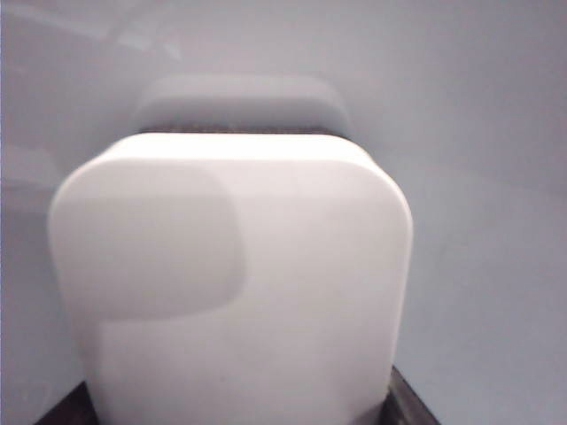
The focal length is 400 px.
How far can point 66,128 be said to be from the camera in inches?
3.35

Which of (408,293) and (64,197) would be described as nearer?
(64,197)

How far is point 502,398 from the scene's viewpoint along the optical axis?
0.147 m

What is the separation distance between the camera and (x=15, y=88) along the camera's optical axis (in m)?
0.080

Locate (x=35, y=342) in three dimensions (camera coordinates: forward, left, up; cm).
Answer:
(11.1, 6.9, -3.6)

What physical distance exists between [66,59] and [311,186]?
2.17 inches

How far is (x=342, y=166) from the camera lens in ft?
0.211

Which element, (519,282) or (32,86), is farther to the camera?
(519,282)

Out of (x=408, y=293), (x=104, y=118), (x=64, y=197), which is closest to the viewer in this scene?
(x=64, y=197)

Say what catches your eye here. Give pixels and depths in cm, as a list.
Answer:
- white rounded eraser (234, 282): 6.9 cm

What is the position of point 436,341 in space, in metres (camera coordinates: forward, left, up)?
(0.129, -0.047, -0.041)

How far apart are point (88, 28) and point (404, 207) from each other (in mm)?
67

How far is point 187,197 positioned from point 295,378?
1.65 inches

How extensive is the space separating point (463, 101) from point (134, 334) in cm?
8.3

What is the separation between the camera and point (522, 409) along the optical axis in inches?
5.98

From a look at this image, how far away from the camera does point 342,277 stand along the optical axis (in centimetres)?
7.1

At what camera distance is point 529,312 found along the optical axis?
0.126 metres

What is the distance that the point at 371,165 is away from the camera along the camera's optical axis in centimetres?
6.5
